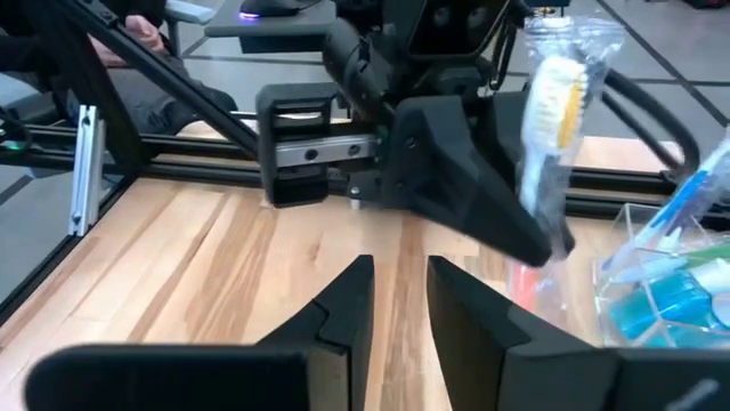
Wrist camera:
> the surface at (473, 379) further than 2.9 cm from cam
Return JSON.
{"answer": true}
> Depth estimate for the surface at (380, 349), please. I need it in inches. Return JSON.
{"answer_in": 12.9}
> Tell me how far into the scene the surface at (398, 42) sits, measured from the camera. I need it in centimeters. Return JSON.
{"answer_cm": 17.3}
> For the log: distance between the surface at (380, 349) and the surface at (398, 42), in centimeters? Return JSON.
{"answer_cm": 25.6}
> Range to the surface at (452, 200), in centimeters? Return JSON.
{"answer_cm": 16.1}
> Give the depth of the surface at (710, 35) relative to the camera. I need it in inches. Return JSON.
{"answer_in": 120.5}
